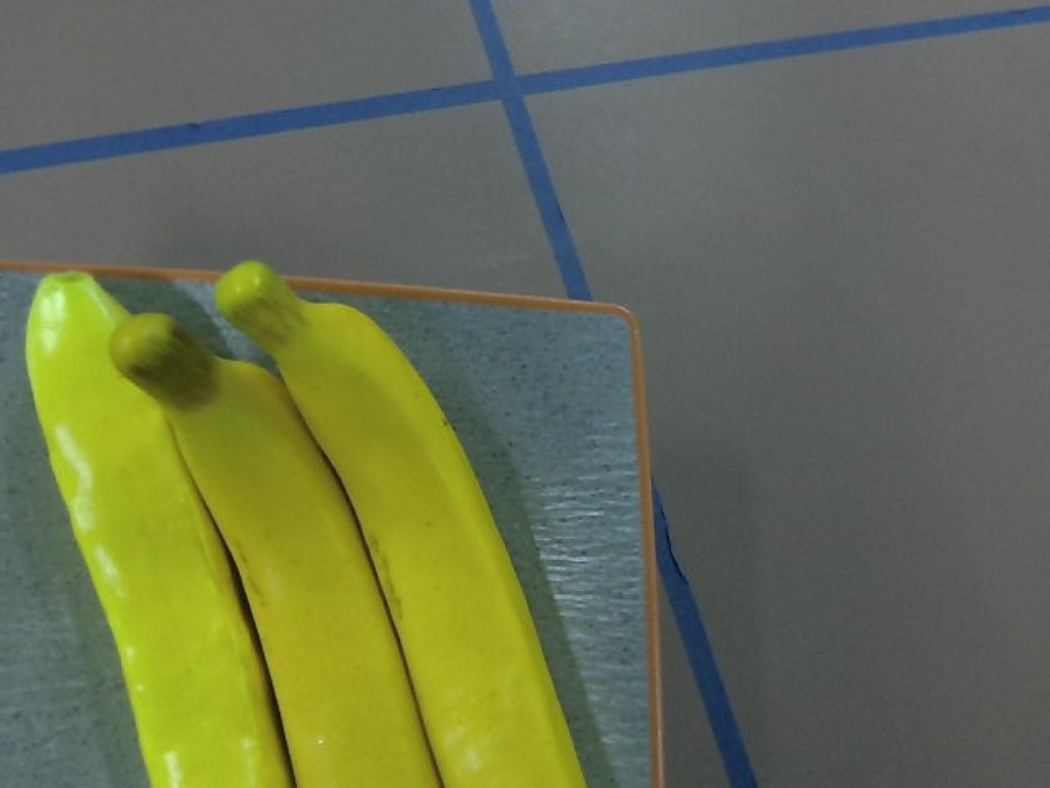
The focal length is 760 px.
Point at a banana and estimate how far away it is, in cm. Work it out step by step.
Pixel: (143, 529)
Edges: (83, 557), (209, 518)
Size in pixels = √((209 − 83)² + (557 − 518)²) = 132 px
Physical size ≈ 3.3 cm
Distance = focal length × physical size ÷ size in pixels = 760 × 3.3 ÷ 132 = 19.0 cm
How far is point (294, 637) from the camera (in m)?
0.198
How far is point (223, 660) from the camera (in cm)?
19.4
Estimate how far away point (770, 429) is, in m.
0.326
